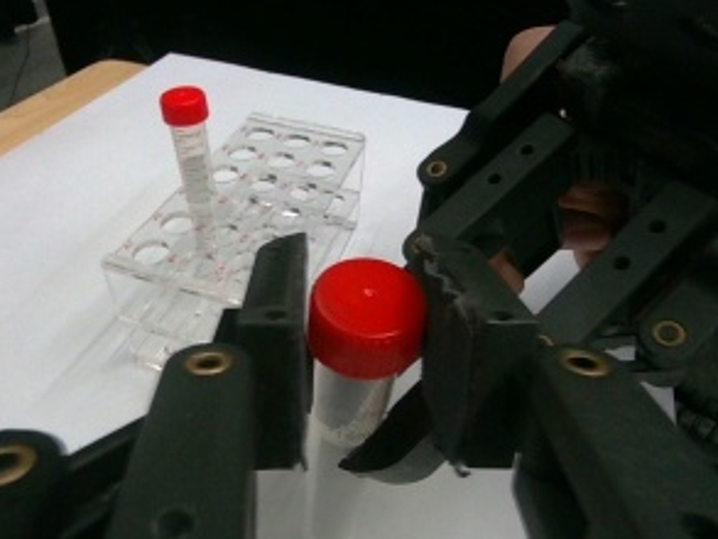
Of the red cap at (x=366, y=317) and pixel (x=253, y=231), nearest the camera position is the red cap at (x=366, y=317).
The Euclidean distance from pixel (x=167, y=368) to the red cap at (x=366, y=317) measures 0.040 m.
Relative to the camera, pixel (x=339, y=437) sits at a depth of 0.121 m.
